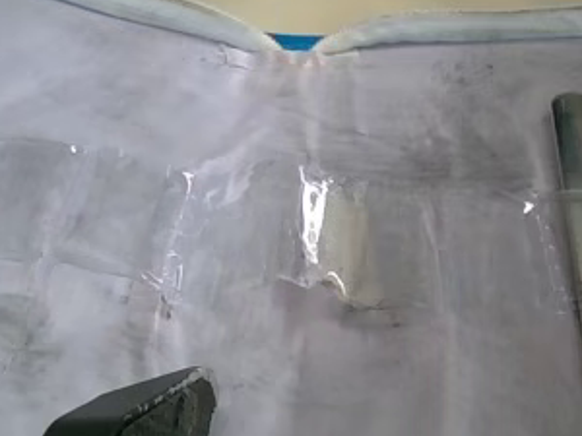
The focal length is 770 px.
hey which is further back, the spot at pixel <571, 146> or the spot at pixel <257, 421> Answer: the spot at pixel <571, 146>
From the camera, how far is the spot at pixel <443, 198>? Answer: 13.4 cm
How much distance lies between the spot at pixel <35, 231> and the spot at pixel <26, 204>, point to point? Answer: 0.8 cm
